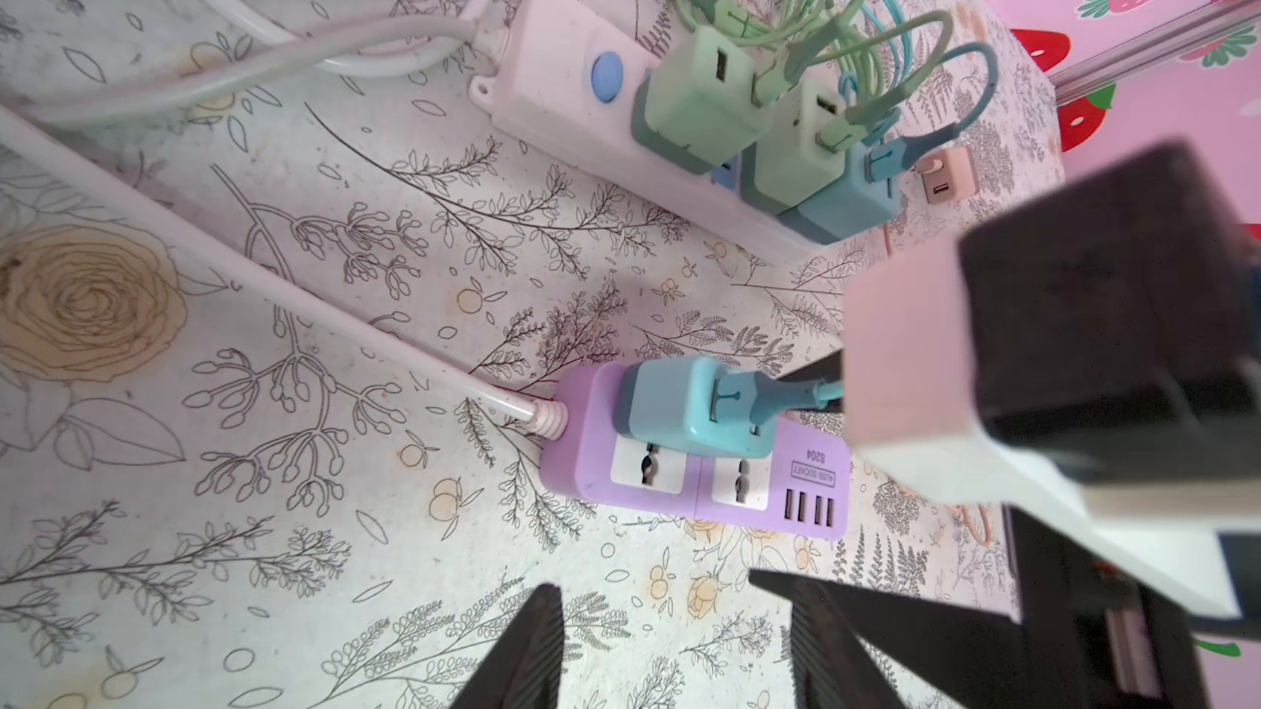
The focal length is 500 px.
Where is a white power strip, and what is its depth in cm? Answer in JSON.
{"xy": [539, 101], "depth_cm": 18.5}
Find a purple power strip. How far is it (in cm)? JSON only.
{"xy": [808, 498], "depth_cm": 24.0}
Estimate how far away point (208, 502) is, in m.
0.137
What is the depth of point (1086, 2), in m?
0.620
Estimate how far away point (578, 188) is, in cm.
22.0
